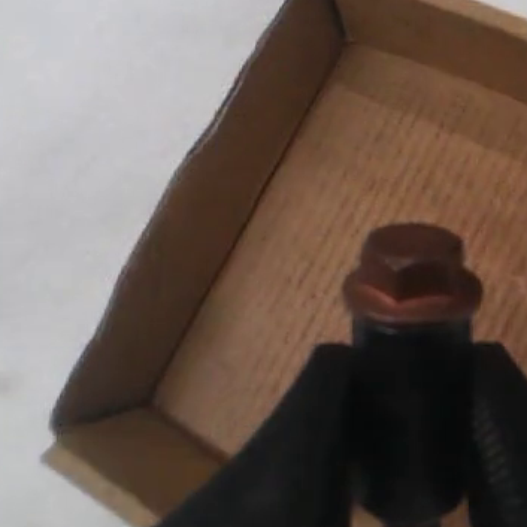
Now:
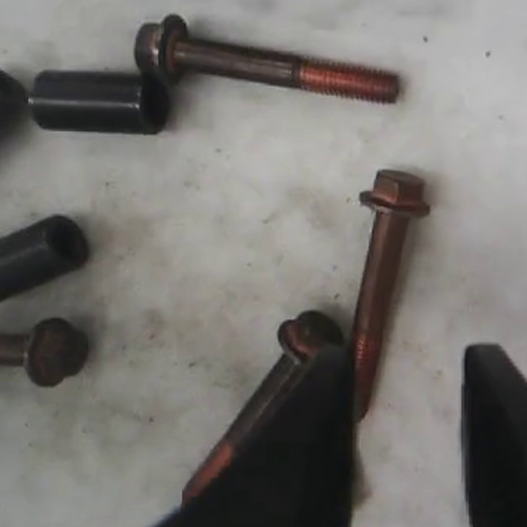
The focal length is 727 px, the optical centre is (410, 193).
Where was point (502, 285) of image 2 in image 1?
out of view
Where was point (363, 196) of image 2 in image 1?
out of view
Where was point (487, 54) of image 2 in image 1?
out of view
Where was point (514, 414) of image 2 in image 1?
on the gripper
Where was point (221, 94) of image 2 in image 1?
out of view
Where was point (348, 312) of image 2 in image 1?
out of view
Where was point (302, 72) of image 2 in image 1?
out of view
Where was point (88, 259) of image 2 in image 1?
out of view
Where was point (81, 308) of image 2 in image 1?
out of view
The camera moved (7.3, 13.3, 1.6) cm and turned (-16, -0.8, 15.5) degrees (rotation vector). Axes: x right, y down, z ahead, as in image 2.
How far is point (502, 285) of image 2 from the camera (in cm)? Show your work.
In image 1: out of view, so can't triangulate
Depth: about 21.1 cm
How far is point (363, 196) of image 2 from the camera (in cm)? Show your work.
In image 1: out of view, so can't triangulate
Depth: about 20.5 cm
